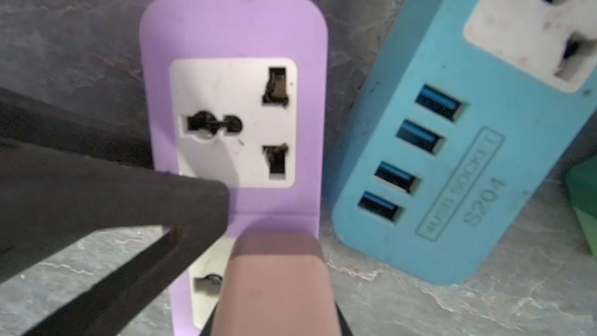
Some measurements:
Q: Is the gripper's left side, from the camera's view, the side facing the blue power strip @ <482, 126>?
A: no
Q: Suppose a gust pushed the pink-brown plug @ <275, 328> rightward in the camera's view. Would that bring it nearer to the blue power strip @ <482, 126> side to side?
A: yes
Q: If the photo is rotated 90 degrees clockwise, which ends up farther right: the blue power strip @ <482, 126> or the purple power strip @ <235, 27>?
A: the purple power strip
